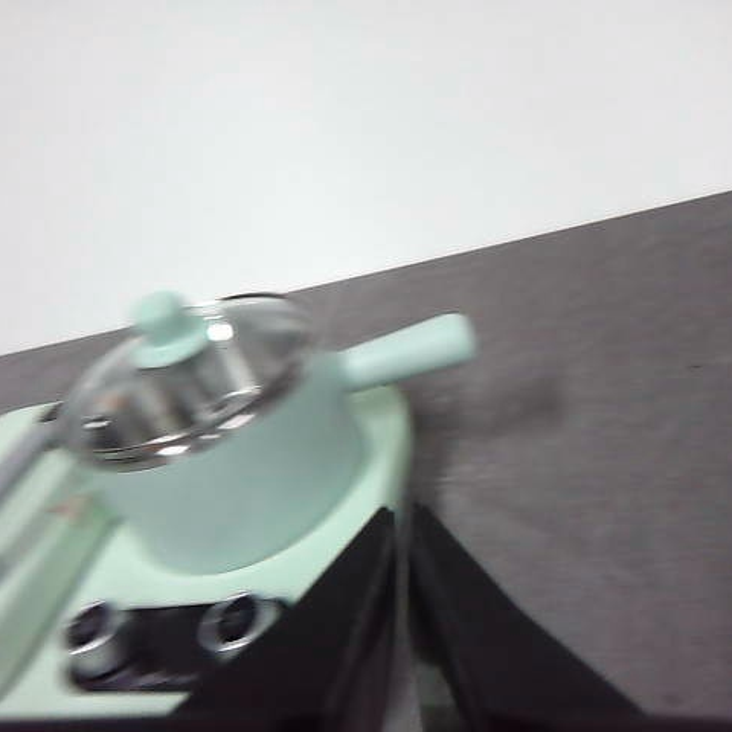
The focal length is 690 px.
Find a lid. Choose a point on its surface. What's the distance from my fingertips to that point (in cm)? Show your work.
Where the fingertips would meet: pixel (403, 528), depth: about 12.3 cm
Lid: pixel (200, 366), depth: about 38.0 cm
Ahead = object depth - fingertip depth = 38.0 - 12.3 = 25.7 cm
Right of the fingertips: about -11.0 cm
Down from the fingertips: about -2.8 cm
Straight-line distance = sqrt(ahead^2 + right^2 + down^2) = sqrt(25.7^2 + (-11.0)^2 + (-2.8)^2) = 28.1 cm
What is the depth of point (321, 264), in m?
0.819
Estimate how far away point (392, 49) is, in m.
0.678
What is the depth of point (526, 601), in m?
0.372
